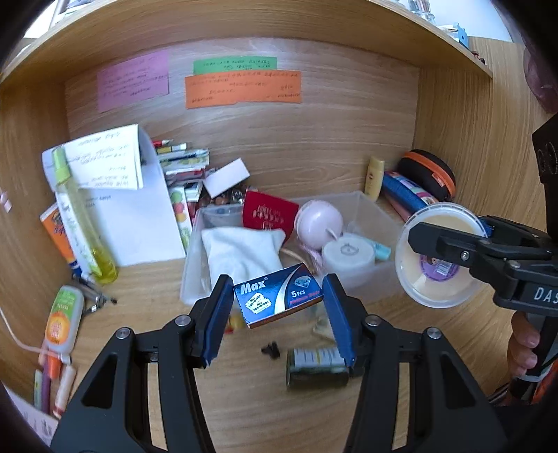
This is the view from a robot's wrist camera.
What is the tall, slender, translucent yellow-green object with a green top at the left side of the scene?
A bottle.

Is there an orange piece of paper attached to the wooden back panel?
Yes, there is.

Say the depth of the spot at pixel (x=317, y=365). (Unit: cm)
Roughly 14.6 cm from the viewpoint.

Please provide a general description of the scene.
A wooden surface with a curved wooden surround holds a white bin filled with assorted items, including a white cloth and pale rounded objects. Books, a bottle and other small articles stand around the bin, and coloured papers are attached to the back panel. Black gripper fingers extend into the foreground, and another black robotic device is visible at the right.

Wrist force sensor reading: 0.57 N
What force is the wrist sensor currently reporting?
The wrist sensor is reporting a force of 0.57 N.

